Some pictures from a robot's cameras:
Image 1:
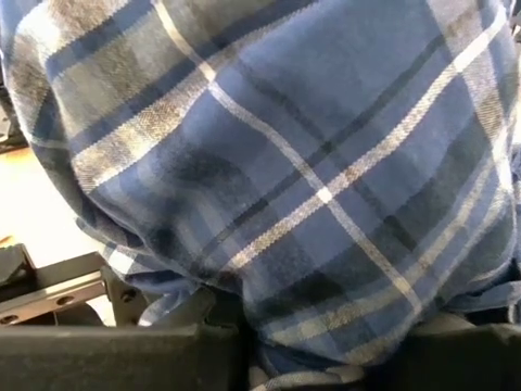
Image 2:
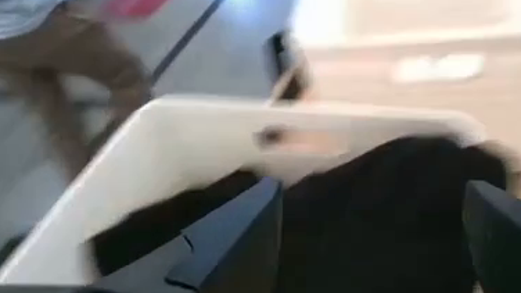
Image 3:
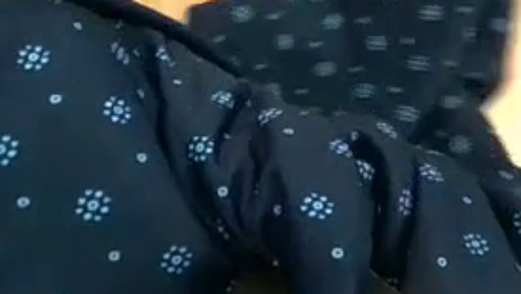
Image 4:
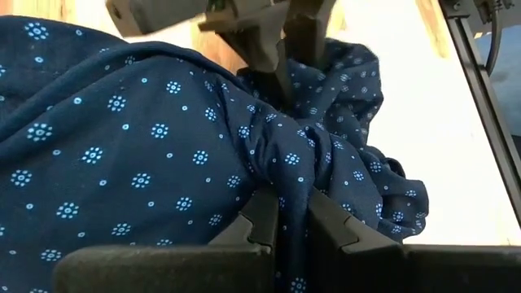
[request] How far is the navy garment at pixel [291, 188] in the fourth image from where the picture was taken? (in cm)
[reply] 9.1cm
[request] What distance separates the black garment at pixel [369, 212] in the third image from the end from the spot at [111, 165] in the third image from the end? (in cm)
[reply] 21.0cm
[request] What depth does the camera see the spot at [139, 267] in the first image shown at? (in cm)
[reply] 8.7cm
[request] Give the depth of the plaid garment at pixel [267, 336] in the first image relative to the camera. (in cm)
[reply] 6.6cm
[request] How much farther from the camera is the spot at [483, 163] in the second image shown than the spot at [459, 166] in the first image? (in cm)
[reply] 24.6cm
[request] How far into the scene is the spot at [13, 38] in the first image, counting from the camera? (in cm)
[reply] 6.3cm
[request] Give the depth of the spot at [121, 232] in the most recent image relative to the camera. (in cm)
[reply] 10.1cm
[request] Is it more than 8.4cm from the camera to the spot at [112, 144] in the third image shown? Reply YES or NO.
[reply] YES
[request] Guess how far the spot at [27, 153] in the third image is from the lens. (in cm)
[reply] 10.9cm
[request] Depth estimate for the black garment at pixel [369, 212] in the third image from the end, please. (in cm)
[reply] 32.2cm
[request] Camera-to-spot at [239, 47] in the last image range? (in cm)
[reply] 16.8cm
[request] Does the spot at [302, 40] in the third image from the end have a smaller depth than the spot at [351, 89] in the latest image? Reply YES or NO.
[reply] NO
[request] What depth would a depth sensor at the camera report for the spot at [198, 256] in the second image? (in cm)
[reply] 7.1cm
